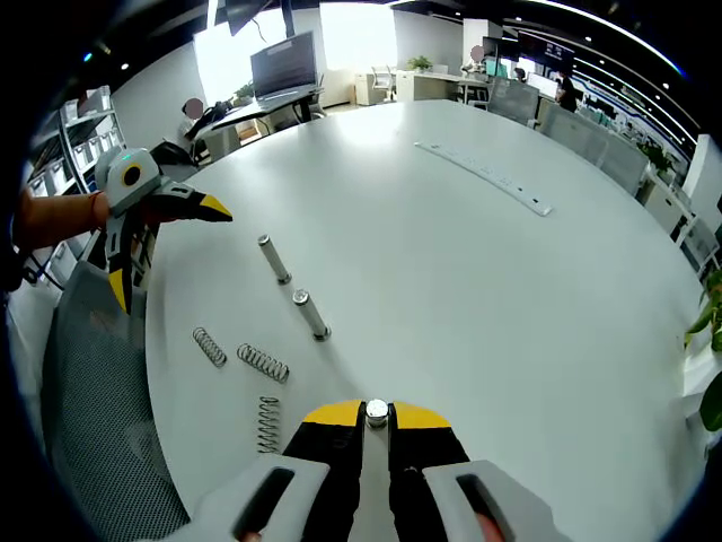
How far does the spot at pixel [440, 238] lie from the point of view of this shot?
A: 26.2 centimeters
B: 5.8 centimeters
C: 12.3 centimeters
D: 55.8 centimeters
A
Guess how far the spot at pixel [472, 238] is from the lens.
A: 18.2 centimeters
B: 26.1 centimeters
B
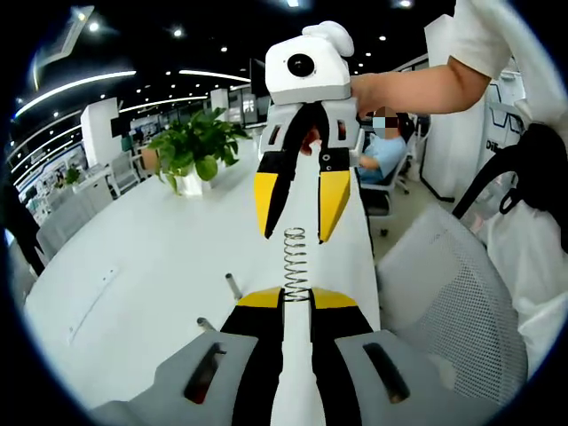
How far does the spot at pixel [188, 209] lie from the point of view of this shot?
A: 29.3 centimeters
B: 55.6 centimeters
B
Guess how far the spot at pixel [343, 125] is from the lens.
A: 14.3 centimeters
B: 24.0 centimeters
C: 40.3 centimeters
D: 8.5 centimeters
A
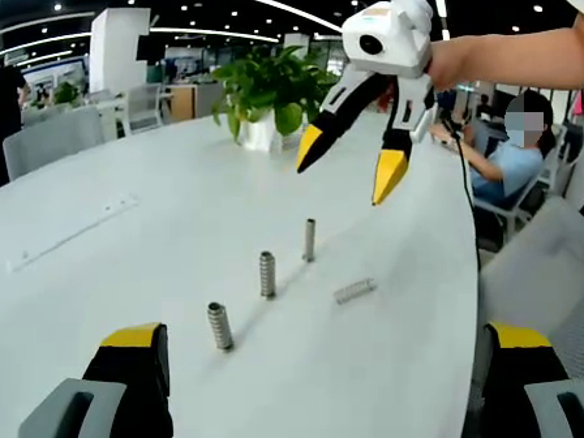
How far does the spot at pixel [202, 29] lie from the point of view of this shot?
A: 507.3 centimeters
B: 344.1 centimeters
A
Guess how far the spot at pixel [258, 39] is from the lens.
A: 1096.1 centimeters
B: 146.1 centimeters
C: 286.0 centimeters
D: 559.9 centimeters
D
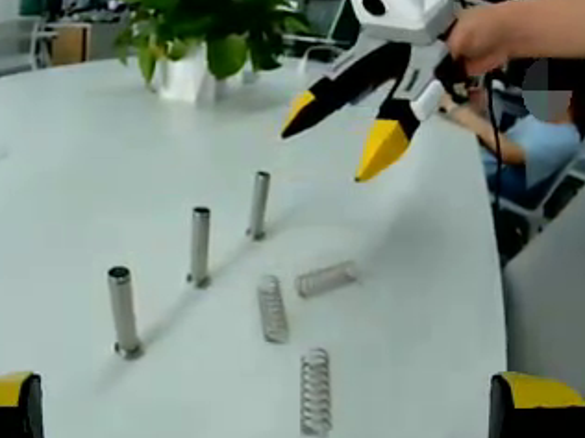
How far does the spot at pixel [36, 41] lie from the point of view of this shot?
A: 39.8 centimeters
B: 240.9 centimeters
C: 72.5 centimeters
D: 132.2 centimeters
B
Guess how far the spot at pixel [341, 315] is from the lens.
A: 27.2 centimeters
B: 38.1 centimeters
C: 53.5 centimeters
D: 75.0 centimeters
A
